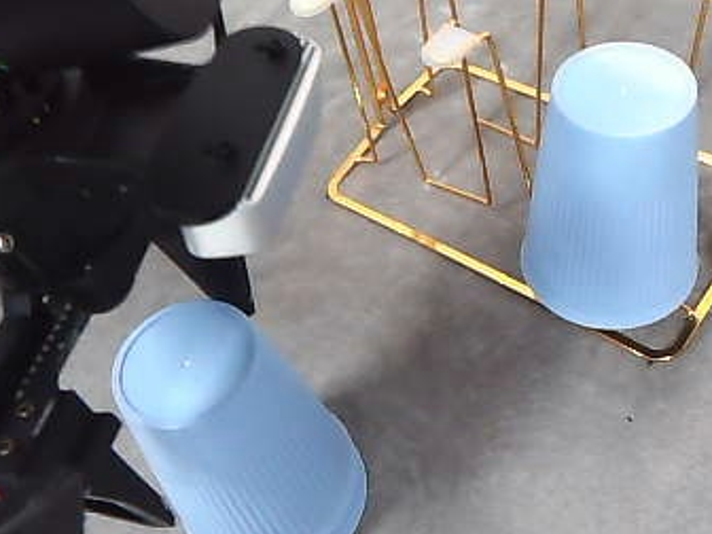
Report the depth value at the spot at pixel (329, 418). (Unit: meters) About 0.431 m from the camera.
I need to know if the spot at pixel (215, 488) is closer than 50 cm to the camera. yes
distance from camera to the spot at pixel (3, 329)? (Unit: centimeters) The camera is 29.6 cm from the spot at pixel (3, 329).
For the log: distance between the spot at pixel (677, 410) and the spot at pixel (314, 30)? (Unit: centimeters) My estimate is 36.8 cm.
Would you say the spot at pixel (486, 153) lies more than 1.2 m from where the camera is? no
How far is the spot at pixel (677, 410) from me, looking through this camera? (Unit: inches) The camera is 17.2 in from the spot at pixel (677, 410).
